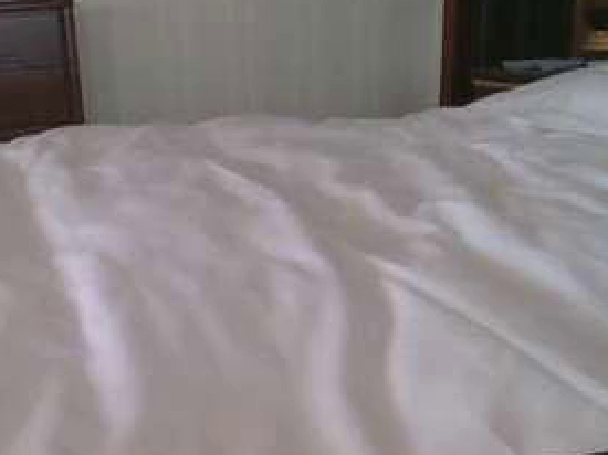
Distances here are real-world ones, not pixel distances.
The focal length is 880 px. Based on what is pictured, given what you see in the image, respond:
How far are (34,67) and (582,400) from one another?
2.621 m

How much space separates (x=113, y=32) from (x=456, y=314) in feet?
9.888

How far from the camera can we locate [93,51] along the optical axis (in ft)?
10.878

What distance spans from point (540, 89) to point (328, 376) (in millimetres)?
1242

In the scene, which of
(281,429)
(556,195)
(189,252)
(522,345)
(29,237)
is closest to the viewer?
(281,429)

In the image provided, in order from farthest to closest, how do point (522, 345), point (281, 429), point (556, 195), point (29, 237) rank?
point (556, 195) → point (29, 237) → point (522, 345) → point (281, 429)

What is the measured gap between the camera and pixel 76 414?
0.418m

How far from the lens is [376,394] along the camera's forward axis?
44.9 cm

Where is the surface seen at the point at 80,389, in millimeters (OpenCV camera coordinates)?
(-117, 85, 446)

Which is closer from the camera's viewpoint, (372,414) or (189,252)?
(372,414)

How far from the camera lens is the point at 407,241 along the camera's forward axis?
0.708 meters

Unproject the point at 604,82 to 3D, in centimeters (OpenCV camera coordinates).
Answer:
(45.1, -21.3, 145.1)

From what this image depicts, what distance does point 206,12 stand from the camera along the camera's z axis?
11.279ft

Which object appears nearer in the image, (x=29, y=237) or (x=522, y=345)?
(x=522, y=345)

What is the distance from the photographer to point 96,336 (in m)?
0.515

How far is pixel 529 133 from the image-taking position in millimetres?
1367

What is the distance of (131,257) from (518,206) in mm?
358

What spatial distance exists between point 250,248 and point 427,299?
167 millimetres

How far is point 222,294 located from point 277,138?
755 millimetres

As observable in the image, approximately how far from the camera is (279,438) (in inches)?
16.08

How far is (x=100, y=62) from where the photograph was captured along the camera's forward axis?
3332 mm

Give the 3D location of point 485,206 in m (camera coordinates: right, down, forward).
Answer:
(0.157, -0.016, 0.810)

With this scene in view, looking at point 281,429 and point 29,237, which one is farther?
point 29,237
